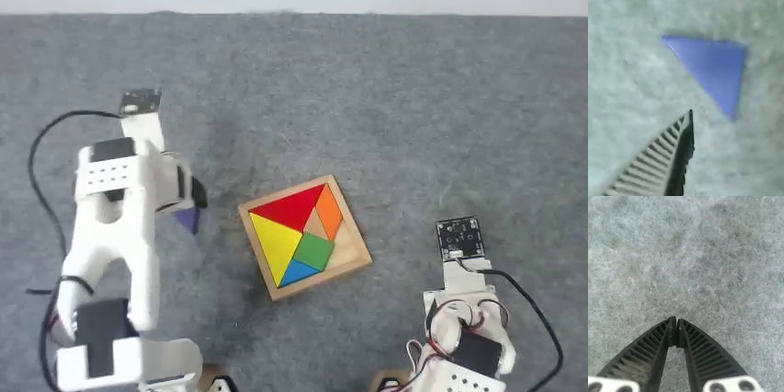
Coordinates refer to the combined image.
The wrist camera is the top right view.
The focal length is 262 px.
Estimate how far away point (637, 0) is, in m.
0.144
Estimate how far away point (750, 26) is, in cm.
15.1
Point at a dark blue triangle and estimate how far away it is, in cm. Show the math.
Position in the image: (713, 66)
Opposite edges: (696, 79), (739, 43)
Apparent span = √((739 − 696)² + (79 − 43)²) = 56 px
True span ≈ 3.4 cm
Depth = focal length × true span ÷ apparent span = 262 × 3.4 ÷ 56 = 15.9 cm
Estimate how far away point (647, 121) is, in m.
0.169
